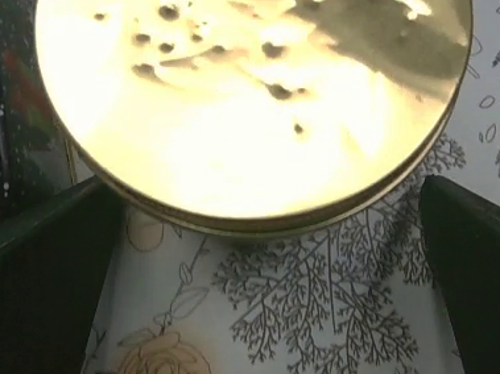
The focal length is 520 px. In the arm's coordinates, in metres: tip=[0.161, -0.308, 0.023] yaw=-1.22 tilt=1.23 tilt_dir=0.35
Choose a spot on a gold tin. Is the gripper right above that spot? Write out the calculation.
Gold tin: pixel (255, 1)
Going straight down, the gripper lands at: (271, 187)
Offset right in the picture: about -0.004 m
Offset up in the picture: about 0.020 m
Picture right, in the arm's axes = (cos(yaw), sin(yaw)) = (cos(-1.22), sin(-1.22)) = (0.344, -0.939)
Picture up, in the arm's axes = (-sin(yaw), cos(yaw)) = (0.939, 0.344)
Move = offset right * picture right + offset up * picture up = -0.004 * (0.344, -0.939) + 0.020 * (0.939, 0.344) = (0.017, 0.011) m
New position = tip + move = (0.161, -0.308) + (0.017, 0.011) = (0.178, -0.297) m
Distance to move = sqrt(0.017^2 + 0.011^2) = 0.02025 m
Lined up (within 0.02 m)? 0.02025 >= 0.02, so no
